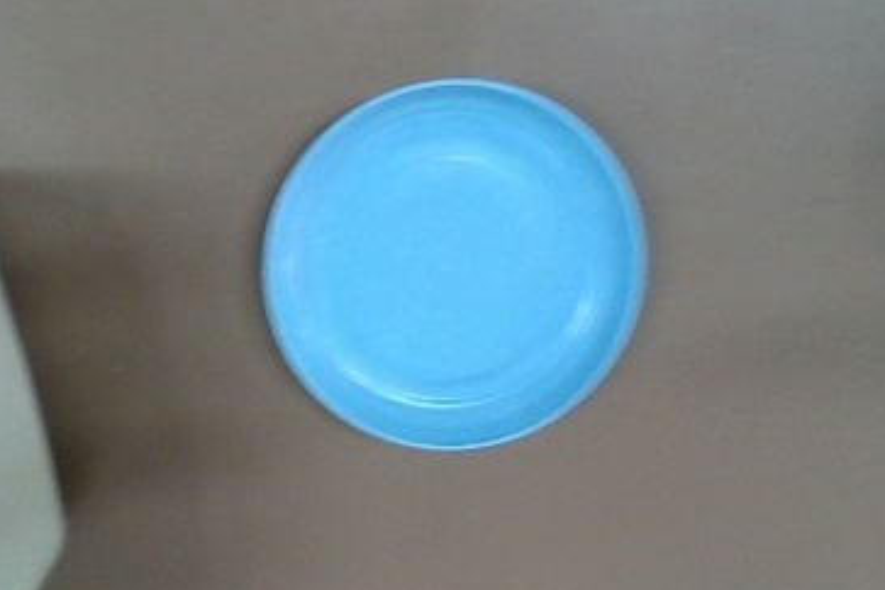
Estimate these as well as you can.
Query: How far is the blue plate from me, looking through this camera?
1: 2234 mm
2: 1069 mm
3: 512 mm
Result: 3
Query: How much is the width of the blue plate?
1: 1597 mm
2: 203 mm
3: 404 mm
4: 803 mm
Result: 2
